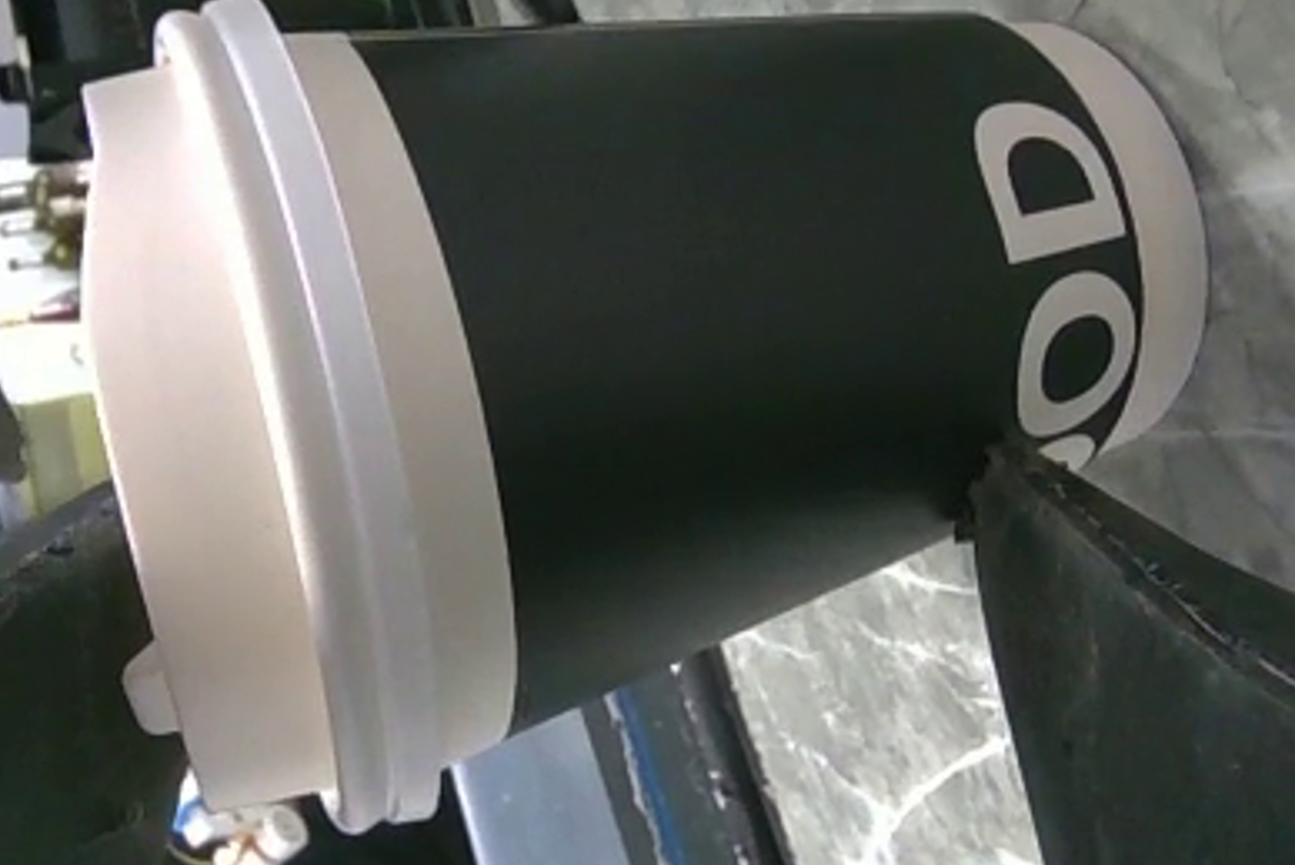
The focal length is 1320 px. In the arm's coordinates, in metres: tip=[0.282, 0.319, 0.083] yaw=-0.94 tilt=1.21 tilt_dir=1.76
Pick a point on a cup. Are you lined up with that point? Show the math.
Cup: pixel (699, 345)
Where the gripper would land, going straight down: (1125, 347)
Gap right in the image ≈ 0.021 m, ignoring height (the point only appears left of the landing spot because of the viewpoint)
Gap up in the image ≈ 0.025 m
Image right, in the arm's axes = (cos(yaw), sin(yaw)) = (cos(-0.94), sin(-0.94)) = (0.590, -0.808)
Image up, in the arm's axes = (-sin(yaw), cos(yaw)) = (0.808, 0.590)
Move = gap right × image right + gap up × image up = 0.021 × (0.590, -0.808) + 0.025 × (0.808, 0.590) = (0.033, -0.002) m
New position = tip + move = (0.282, 0.319) + (0.033, -0.002) = (0.315, 0.317) m
Length of the move = √(0.033² + (-0.002)²) = 0.033 m
Lined up (within 0.02 m)? 0.033 ≥ 0.02, so no
